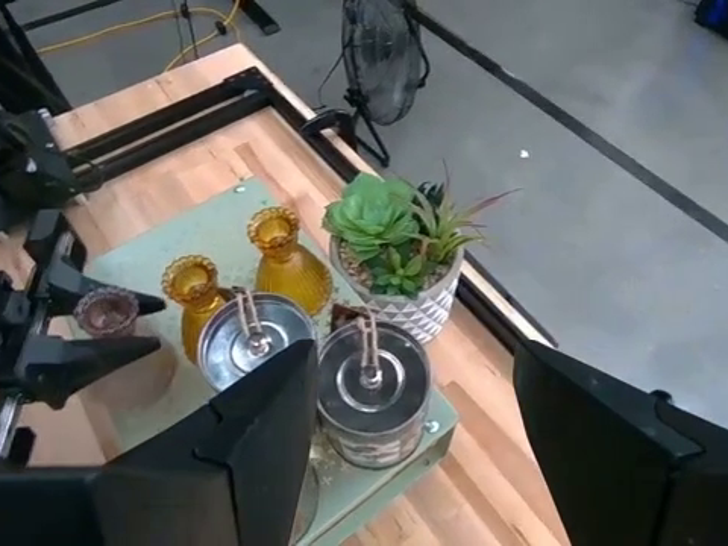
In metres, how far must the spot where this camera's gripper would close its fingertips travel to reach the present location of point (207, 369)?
0.232

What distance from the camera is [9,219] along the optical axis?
0.665 meters

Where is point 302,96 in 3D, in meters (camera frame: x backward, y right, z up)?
(-2.181, -0.270, 0.783)

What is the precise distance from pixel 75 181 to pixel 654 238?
1705 mm

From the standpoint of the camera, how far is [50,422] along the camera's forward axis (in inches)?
20.69

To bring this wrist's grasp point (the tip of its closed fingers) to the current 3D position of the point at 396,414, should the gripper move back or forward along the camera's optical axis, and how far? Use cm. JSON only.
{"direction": "forward", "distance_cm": 17.8}

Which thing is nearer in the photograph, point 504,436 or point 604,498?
point 604,498

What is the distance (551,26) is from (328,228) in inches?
97.61

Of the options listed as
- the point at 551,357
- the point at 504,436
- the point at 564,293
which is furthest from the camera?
the point at 564,293

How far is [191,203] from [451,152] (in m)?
1.461

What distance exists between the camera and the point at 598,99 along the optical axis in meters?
2.084

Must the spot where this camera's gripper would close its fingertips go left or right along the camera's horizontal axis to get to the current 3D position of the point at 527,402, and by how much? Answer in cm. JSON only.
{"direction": "right", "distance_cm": 2.0}

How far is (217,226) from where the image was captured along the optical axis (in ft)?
1.597

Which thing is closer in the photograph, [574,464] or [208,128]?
[574,464]

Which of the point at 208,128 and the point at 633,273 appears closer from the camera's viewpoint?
the point at 208,128

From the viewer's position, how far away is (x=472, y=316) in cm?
57.1

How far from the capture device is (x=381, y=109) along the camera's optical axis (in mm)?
1950

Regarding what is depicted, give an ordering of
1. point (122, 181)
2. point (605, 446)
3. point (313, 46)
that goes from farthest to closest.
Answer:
point (313, 46), point (122, 181), point (605, 446)

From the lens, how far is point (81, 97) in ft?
7.282

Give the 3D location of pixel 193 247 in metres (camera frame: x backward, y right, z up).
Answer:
(-0.474, -0.163, 0.024)

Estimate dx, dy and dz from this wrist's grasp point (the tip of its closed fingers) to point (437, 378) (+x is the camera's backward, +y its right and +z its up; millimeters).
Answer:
(-424, 67, -96)

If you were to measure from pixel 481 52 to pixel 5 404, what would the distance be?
95.84 inches

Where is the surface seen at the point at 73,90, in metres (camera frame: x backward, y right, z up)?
(-2.251, -1.323, 0.833)

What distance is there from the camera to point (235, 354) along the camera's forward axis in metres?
0.315

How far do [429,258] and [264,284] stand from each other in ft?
0.498

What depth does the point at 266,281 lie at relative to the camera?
410 millimetres

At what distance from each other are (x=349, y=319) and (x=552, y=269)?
1.436m
